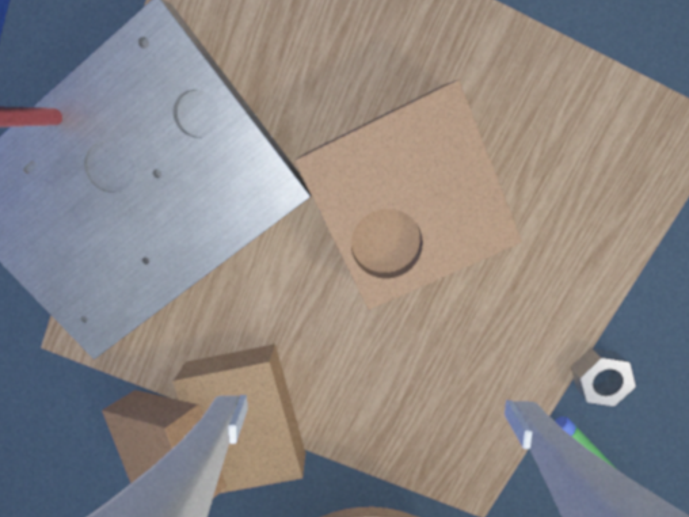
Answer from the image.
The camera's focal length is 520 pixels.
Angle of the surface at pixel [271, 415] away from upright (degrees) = 90 deg
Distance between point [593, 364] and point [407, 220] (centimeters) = 19 centimetres
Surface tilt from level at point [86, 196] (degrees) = 0 deg
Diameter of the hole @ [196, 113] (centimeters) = 3 centimetres
